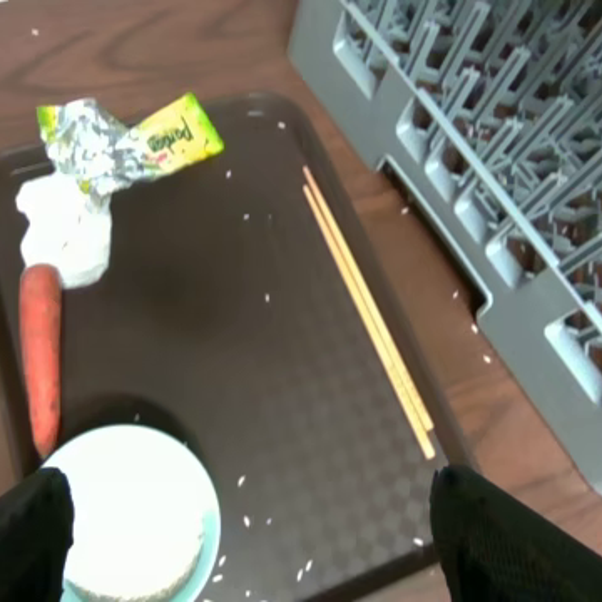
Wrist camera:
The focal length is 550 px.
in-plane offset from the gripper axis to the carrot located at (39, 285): Left: 15.4 centimeters, then down: 8.9 centimeters
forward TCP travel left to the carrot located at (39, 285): 28.5 centimeters
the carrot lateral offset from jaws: Left: 15.4 centimeters
